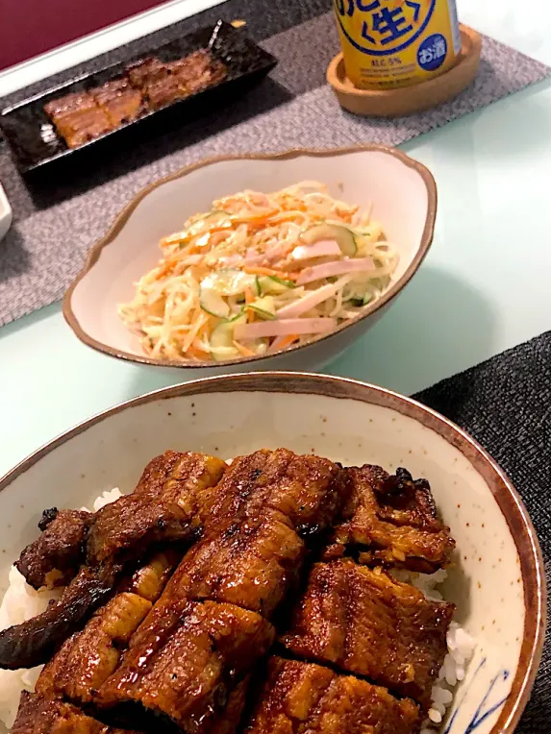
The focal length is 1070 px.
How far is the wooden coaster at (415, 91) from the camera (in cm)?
63.3
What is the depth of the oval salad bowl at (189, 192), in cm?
54.8
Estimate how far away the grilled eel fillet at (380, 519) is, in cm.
37.8
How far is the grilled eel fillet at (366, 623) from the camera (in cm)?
34.7
